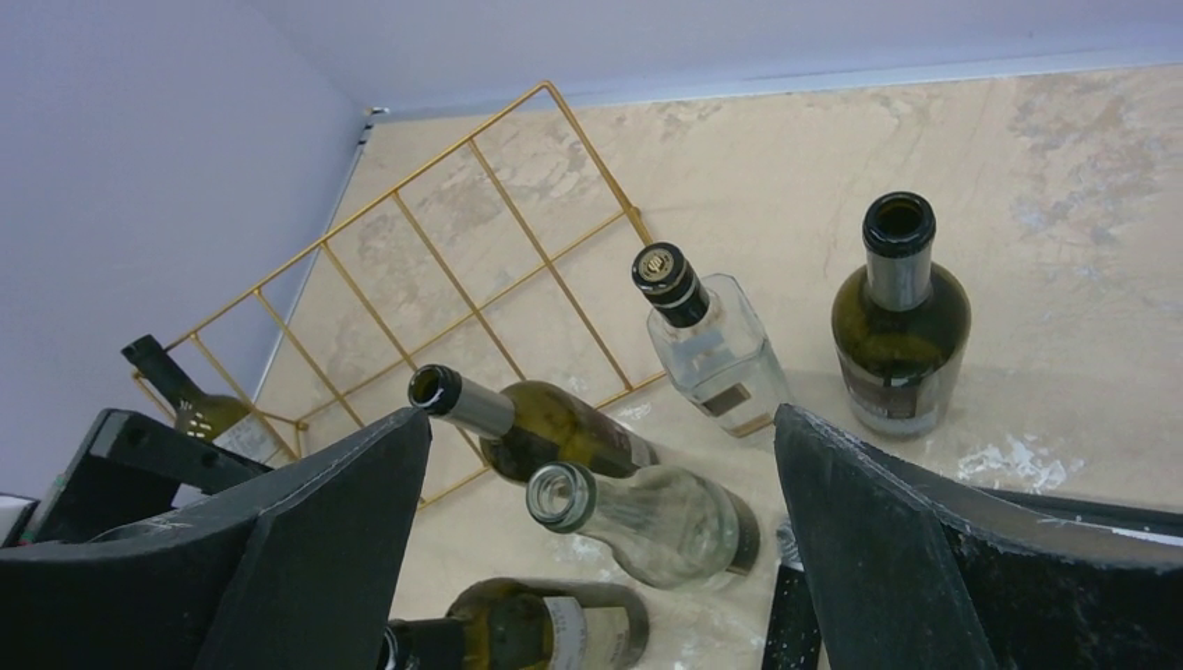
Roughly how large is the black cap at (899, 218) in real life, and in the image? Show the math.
Actual span: about 2.9 cm
Endpoints: (899, 191), (899, 257)
Apparent span = 257 - 191 = 66 px
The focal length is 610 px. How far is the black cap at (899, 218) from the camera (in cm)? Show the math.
Distance from the camera = focal length * actual span / apparent span = 610 * 2.9 / 66 = 26.8 cm
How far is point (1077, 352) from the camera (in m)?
0.460
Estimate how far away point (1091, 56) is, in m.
0.534
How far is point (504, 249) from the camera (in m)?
0.745
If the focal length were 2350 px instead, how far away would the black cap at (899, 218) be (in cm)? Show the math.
Distance from the camera = focal length * actual span / apparent span = 2350 * 2.9 / 66 = 103.3 cm
